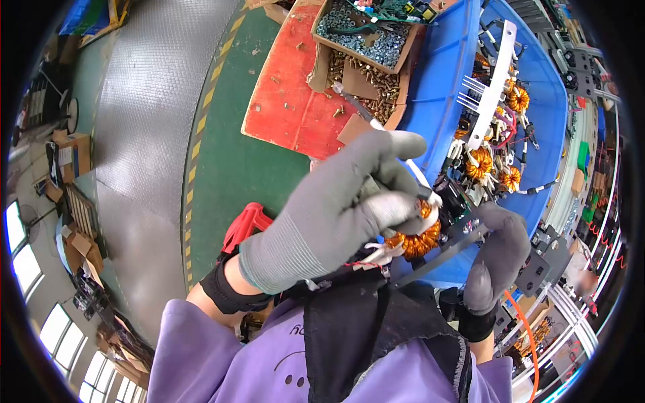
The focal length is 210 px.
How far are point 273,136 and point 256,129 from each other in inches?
1.51

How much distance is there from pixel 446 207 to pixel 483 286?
163 millimetres

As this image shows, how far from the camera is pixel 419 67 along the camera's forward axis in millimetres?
344

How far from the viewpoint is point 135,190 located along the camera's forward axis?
116.2 cm

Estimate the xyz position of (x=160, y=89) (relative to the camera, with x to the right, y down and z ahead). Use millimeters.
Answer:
(-1046, -699, 905)

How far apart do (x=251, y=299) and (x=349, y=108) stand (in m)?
0.369

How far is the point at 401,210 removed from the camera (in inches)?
4.95

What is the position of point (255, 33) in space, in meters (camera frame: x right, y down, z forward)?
(-0.364, -0.931, 0.857)

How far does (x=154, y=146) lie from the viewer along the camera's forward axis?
1058 mm

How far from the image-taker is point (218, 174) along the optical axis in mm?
1187

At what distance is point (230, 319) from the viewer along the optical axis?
0.207 m

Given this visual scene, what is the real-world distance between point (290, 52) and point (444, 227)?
16.50 inches

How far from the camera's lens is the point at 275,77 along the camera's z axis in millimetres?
355

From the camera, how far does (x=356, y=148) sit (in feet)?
0.413

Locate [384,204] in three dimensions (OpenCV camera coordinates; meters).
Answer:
(0.041, 0.005, 0.127)

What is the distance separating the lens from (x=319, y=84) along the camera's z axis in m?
0.359
